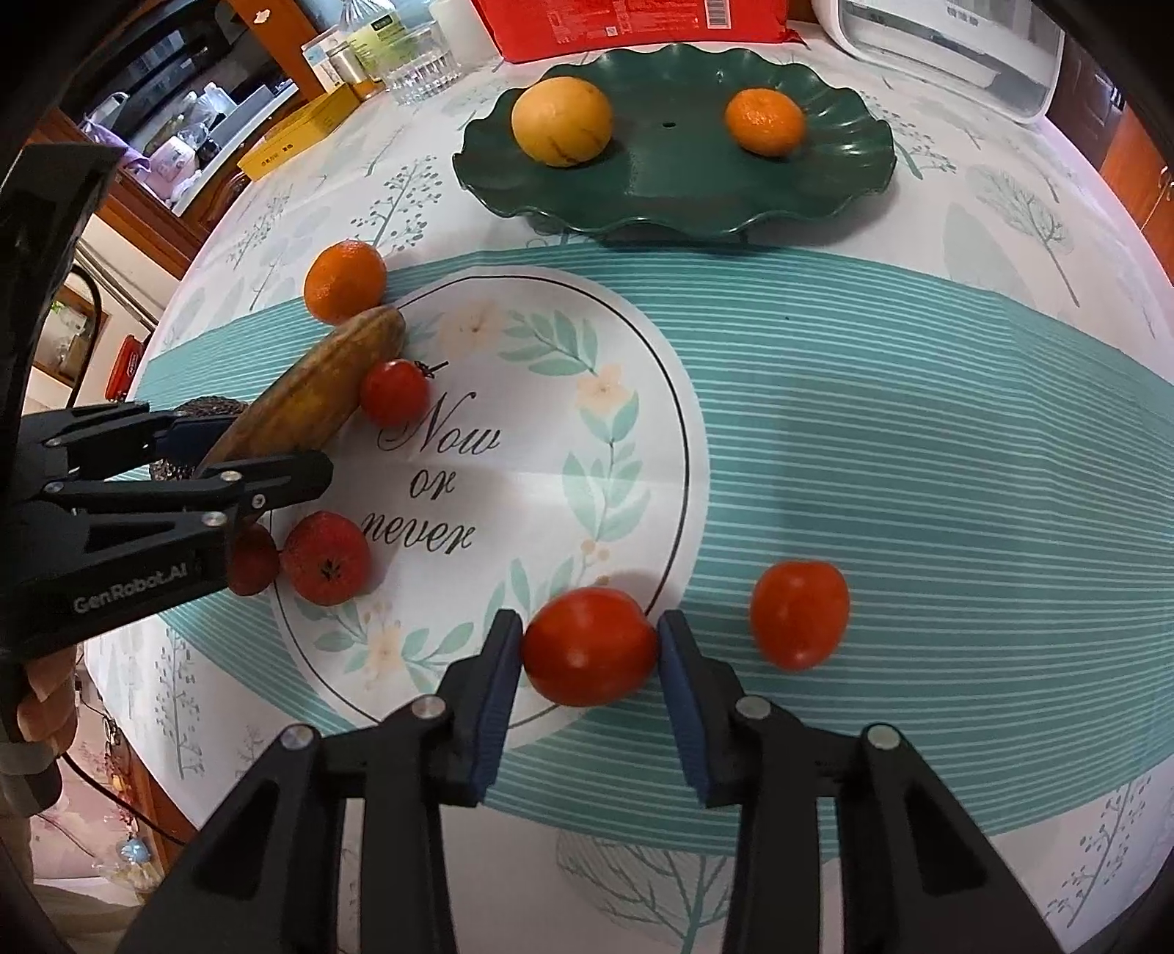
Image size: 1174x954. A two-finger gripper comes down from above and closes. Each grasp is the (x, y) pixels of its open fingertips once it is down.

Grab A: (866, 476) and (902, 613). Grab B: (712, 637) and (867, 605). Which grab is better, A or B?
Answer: B

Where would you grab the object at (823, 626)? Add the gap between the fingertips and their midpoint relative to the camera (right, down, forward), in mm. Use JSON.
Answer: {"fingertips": [[787, 704], [790, 528]], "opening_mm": 52, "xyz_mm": [58, 32, 117]}

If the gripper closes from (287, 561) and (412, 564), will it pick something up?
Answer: Yes

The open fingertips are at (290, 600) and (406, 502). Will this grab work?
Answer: Yes

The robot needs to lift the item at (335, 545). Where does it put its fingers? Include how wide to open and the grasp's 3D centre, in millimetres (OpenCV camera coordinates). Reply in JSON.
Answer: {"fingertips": [[291, 610], [411, 500]], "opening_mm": 78, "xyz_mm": [-95, 22, 155]}

